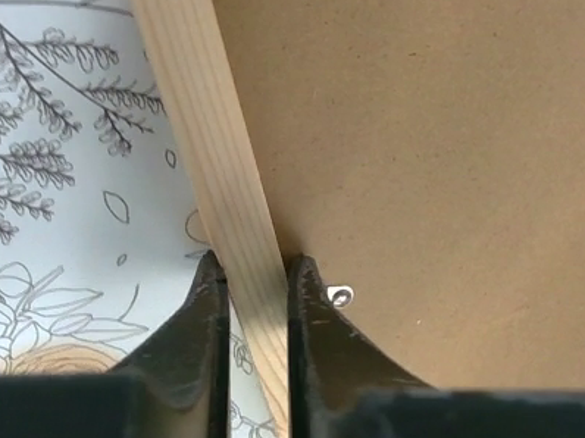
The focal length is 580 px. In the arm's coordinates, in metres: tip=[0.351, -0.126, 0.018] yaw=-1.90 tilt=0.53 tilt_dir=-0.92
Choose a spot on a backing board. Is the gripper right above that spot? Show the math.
Backing board: pixel (479, 52)
Where the gripper would land: (255, 261)
Offset right in the picture ≈ 0.059 m
Offset up in the picture ≈ 0.053 m
Picture right, in the arm's axes = (cos(yaw), sin(yaw)) = (cos(-1.90), sin(-1.90)) = (-0.323, -0.946)
Picture up, in the arm's axes = (-sin(yaw), cos(yaw)) = (0.946, -0.323)
Move = offset right × picture right + offset up × picture up = 0.059 × (-0.323, -0.946) + 0.053 × (0.946, -0.323) = (0.031, -0.073) m
New position = tip + move = (0.351, -0.126) + (0.031, -0.073) = (0.382, -0.199) m
Length of the move = √(0.031² + (-0.073)²) = 0.079 m
Lined up (within 0.02 m)? 0.079 ≥ 0.02, so no
